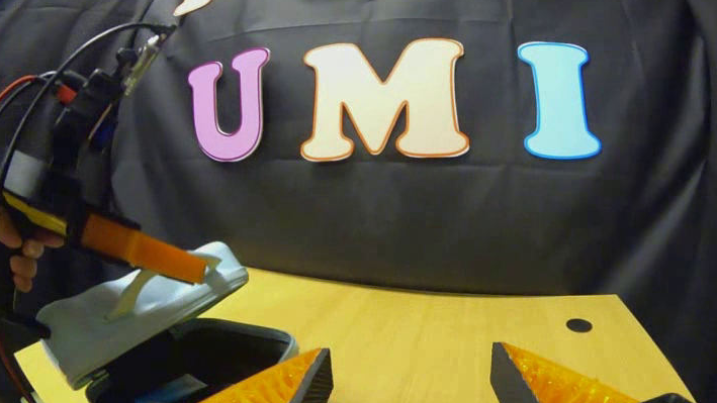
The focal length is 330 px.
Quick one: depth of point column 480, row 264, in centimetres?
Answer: 68.3 centimetres
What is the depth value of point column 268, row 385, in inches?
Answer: 4.3 inches
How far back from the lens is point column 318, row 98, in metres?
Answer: 0.723 metres
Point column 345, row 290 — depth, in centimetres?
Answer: 75.7 centimetres
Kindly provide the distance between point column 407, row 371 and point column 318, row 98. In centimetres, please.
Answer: 66.3 centimetres
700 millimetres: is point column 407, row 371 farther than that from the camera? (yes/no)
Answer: no
